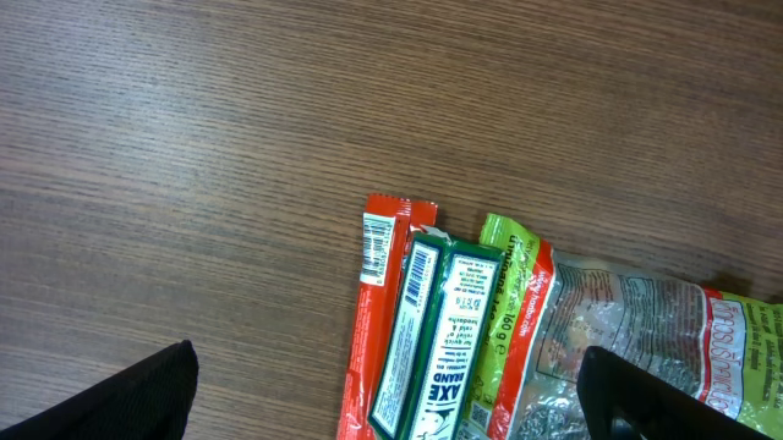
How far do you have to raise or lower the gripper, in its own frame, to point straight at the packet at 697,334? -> down 4.0 centimetres
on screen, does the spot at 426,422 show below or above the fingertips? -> below
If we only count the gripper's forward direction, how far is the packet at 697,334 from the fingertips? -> ~5.7 centimetres
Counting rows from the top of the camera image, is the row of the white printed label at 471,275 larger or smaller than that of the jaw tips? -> smaller
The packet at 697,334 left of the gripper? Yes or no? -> no
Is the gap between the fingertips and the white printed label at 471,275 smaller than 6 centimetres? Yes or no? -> no
